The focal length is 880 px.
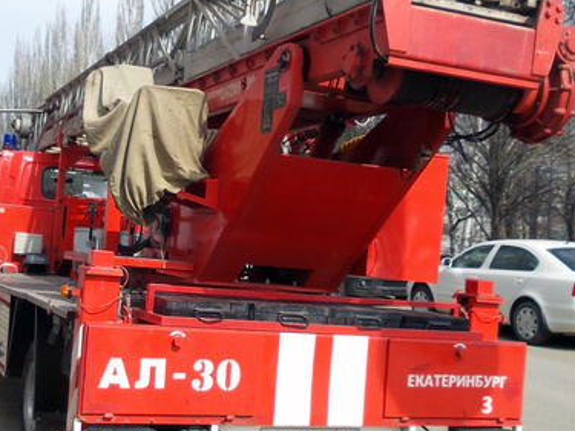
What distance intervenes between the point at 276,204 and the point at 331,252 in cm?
67

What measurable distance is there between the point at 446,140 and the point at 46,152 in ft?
20.1

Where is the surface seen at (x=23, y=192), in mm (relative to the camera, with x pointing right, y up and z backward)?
(-2983, 263, -9748)

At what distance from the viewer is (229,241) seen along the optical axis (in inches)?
209

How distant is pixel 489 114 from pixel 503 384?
1.59 m

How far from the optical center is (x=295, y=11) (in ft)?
16.5

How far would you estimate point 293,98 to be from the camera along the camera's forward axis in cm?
474

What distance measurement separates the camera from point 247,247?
17.7 feet

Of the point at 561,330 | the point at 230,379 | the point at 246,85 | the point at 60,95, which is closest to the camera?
the point at 230,379

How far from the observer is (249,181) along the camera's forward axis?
198 inches

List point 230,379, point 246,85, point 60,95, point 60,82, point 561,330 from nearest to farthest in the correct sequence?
point 230,379
point 246,85
point 60,95
point 561,330
point 60,82

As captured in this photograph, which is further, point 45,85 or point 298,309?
point 45,85

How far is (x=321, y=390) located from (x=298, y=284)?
127 cm

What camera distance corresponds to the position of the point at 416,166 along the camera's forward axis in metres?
5.41

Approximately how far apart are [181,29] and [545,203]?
18976 millimetres

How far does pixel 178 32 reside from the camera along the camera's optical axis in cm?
676

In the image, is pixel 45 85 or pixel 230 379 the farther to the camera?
pixel 45 85

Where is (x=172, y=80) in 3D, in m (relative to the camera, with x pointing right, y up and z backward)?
(-0.87, 1.02, -6.59)

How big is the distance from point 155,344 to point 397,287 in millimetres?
2331

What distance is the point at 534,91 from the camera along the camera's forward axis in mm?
4614

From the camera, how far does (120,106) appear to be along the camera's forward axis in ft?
19.3

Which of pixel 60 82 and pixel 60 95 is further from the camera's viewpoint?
pixel 60 82

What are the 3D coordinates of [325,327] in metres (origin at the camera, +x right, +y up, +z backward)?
(0.21, -0.62, -4.92)
